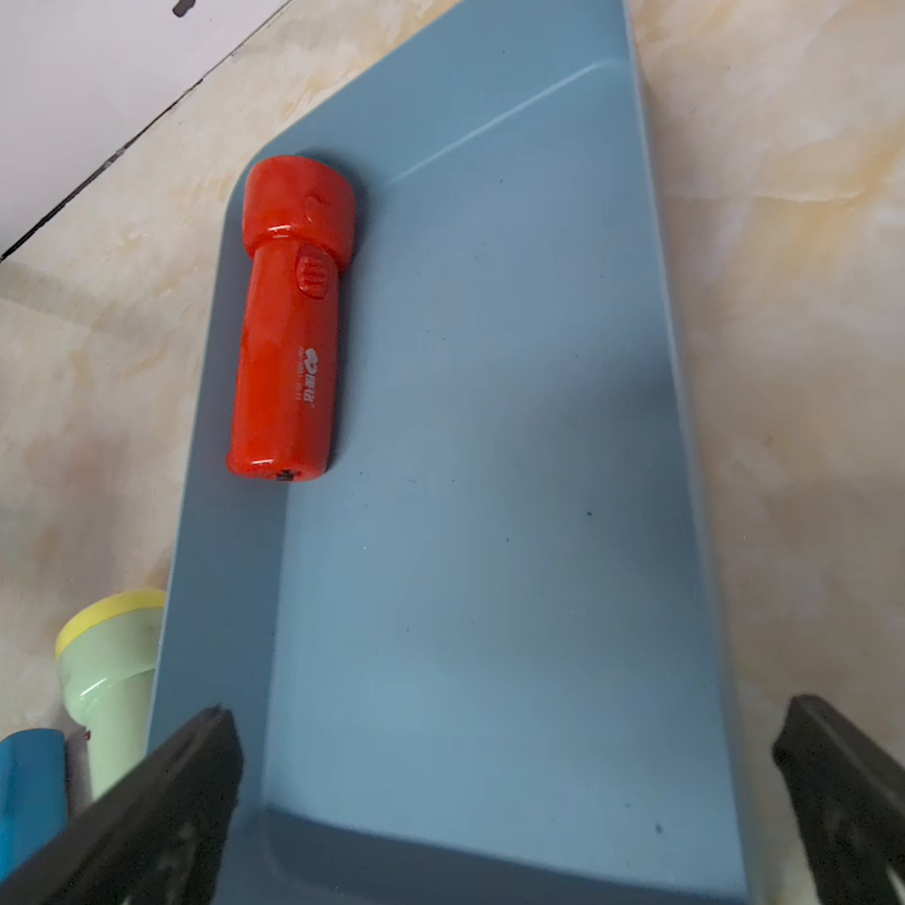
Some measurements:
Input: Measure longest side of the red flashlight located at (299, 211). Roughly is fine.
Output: 119 millimeters
